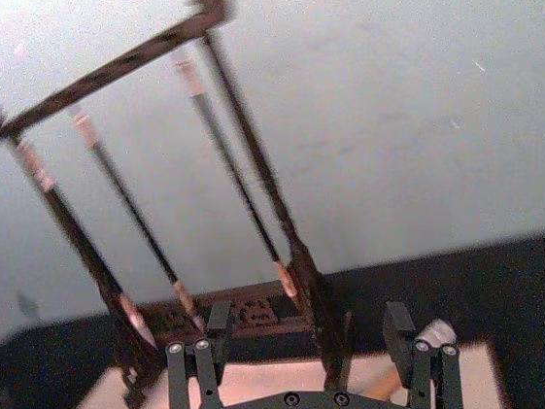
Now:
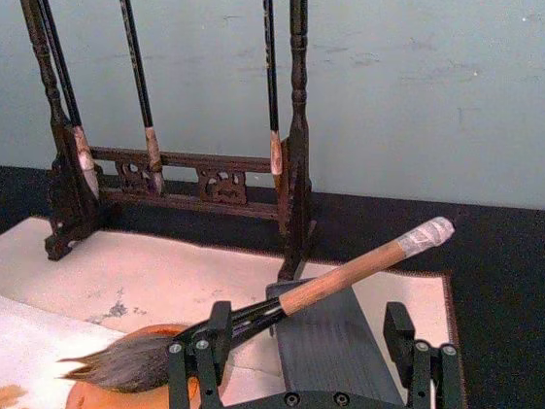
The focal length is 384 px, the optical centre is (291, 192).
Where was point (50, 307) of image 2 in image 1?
out of view
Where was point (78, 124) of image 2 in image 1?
[120, 291]
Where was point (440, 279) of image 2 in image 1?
[483, 347]
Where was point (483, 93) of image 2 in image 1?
[470, 138]
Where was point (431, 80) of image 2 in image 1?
[415, 142]
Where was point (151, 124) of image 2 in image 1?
[176, 279]
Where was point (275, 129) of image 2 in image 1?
[276, 260]
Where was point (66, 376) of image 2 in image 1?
out of view
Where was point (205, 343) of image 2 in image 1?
on the gripper
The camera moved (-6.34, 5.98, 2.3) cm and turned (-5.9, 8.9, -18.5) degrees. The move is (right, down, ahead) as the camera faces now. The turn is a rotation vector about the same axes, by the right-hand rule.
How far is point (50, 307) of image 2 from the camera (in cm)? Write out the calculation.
Same point in image 1: out of view, so can't triangulate
Depth by eye ≈ 34.0 cm
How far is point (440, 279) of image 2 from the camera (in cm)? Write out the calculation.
Same point in image 1: (483, 347)
Lens distortion: small
Without the rotation = (483, 347) rotated by (5.9, -8.9, 18.5) degrees = (362, 335)
Shift in x = 362 − 440 = -78 px
Pixels from centre = 362 − 291 = 71 px
Depth = (focal length × move right − pixels from centre × move ahead) / shift = (384 × (-6.34) − 71 × 2.3) / (-78) = (-2434.56 − 163.3) / (-78) = -2597.86 / (-78) = 33.3 cm
